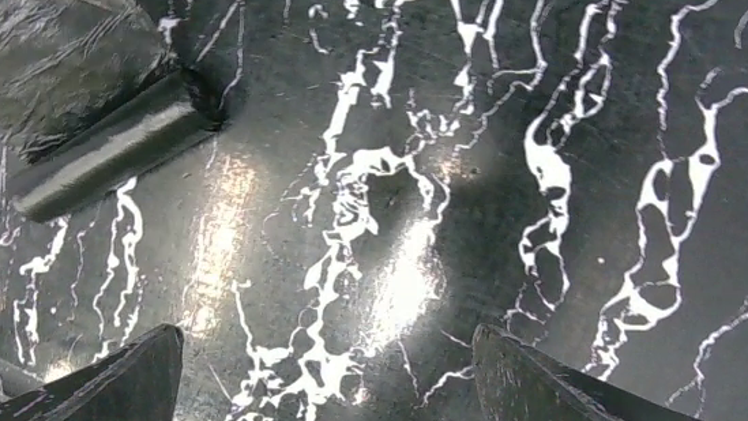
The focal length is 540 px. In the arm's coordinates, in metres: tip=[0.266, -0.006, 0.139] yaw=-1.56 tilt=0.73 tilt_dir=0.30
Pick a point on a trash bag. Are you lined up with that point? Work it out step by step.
Trash bag: pixel (25, 26)
Where the gripper would land if it went straight down: (397, 266)
Gap right in the image ≈ -0.167 m
Gap up in the image ≈ 0.116 m
Image right, in the arm's axes = (cos(yaw), sin(yaw)) = (cos(-1.56), sin(-1.56)) = (0.011, -1.000)
Image up, in the arm's axes = (-sin(yaw), cos(yaw)) = (1.000, 0.011)
Move = gap right · image right + gap up · image up = -0.167 · (0.011, -1.000) + 0.116 · (1.000, 0.011) = (0.114, 0.168) m
Goal = tip + move = (0.266, -0.006) + (0.114, 0.168) = (0.380, 0.162) m
Length of the move = √(0.114² + 0.168²) = 0.203 m
Lined up (within 0.02 m)? 0.203 ≥ 0.02, so no
